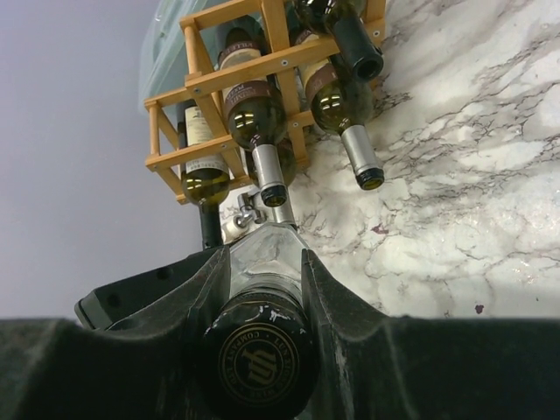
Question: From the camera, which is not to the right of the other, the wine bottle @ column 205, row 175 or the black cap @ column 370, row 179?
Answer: the wine bottle

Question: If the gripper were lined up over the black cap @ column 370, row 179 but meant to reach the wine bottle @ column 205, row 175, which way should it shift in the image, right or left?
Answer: left

